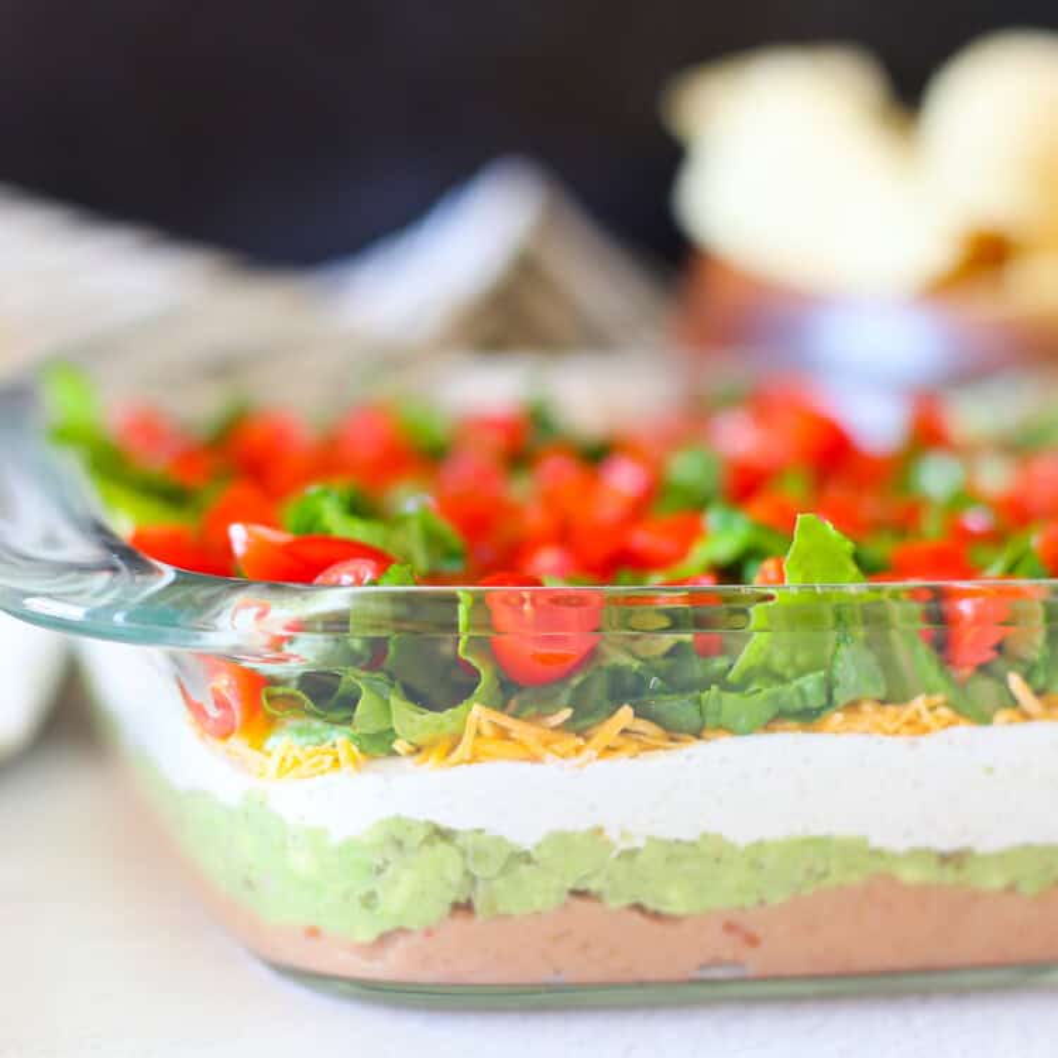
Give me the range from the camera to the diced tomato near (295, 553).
30.2 centimeters
